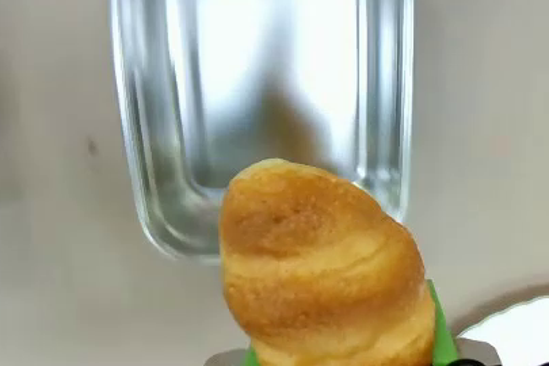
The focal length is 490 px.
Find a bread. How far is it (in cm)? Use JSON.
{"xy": [323, 274], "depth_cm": 10.4}
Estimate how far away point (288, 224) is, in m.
0.11
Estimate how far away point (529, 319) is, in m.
0.32
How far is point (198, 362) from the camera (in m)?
0.33
